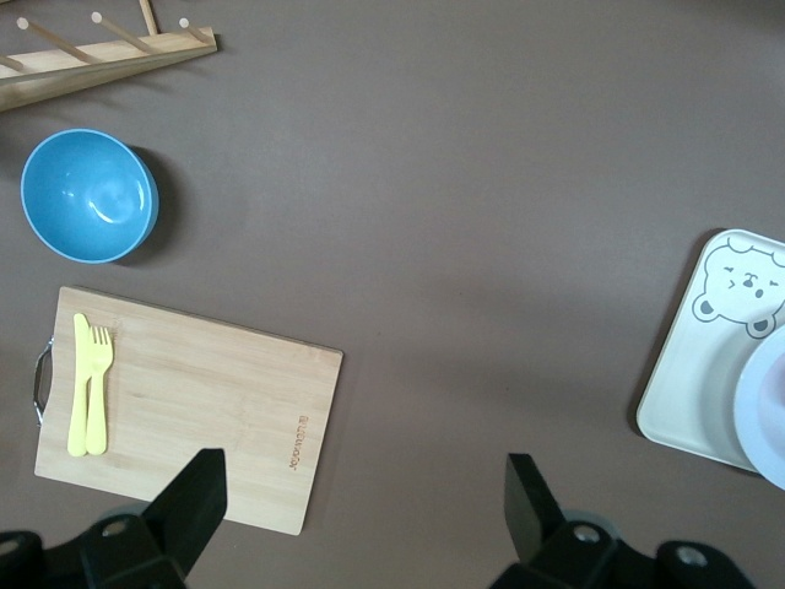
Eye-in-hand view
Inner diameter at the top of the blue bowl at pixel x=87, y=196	5 in
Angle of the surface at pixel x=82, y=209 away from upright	64 deg
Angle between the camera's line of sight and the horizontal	83 deg
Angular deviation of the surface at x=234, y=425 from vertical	89 deg
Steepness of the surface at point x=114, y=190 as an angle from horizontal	7 deg
